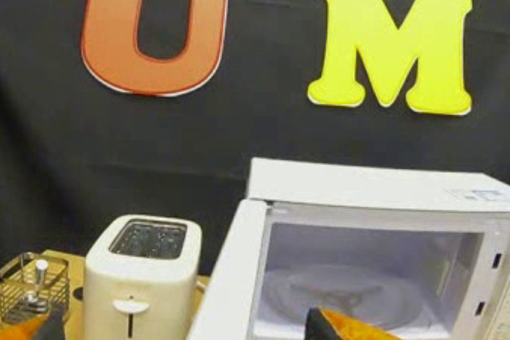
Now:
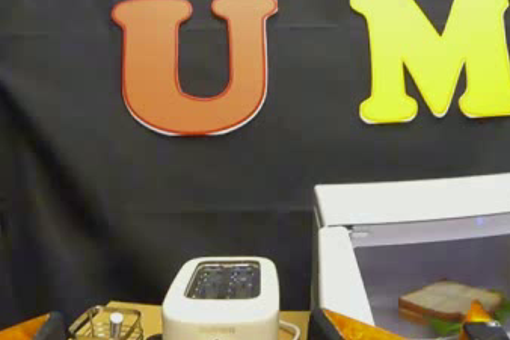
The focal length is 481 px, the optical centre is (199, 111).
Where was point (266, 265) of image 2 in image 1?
[193, 229]
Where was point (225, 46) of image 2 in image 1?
[186, 12]
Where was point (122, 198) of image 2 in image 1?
[66, 150]
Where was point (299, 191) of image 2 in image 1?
[236, 160]
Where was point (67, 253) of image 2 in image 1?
[8, 198]
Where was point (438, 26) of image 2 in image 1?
[397, 19]
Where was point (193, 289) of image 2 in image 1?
[120, 245]
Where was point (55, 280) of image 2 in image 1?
out of view
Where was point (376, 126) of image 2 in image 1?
[321, 107]
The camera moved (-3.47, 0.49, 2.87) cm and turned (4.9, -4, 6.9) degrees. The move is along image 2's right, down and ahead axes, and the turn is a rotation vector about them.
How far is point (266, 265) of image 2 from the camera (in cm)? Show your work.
Same point in image 1: (193, 229)
Lens distortion: too large to triangulate
Estimated depth: about 55.6 cm
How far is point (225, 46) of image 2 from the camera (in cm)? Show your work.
Same point in image 1: (186, 12)
Lens distortion: too large to triangulate
Estimated depth: about 86.8 cm
